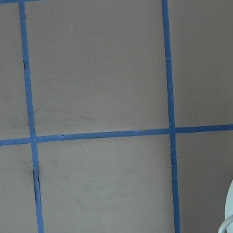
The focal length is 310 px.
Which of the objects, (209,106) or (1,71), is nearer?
(209,106)

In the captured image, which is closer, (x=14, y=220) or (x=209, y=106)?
(x=209, y=106)

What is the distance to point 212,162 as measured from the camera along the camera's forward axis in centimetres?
50.8

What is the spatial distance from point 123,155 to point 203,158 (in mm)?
136

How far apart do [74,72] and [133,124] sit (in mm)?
135

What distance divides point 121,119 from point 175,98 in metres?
0.099

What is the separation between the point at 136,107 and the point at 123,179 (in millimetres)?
126

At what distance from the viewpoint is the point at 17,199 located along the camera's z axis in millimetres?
544

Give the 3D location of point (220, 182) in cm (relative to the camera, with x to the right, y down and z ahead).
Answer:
(17.7, 11.3, 50.7)

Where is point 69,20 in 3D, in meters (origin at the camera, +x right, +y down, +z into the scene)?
(-0.078, -0.162, 0.528)

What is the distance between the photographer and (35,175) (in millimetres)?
540

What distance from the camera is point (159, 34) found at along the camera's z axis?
0.513 m

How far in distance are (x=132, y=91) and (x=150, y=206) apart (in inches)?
7.89

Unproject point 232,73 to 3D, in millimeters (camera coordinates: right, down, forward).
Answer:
(194, -72, 502)

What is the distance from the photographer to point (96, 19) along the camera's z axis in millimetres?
523

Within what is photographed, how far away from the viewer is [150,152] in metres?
0.518

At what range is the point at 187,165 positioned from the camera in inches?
20.16

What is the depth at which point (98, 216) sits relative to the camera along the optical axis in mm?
530

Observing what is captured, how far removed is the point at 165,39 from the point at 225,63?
0.358 ft

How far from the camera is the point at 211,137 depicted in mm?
507
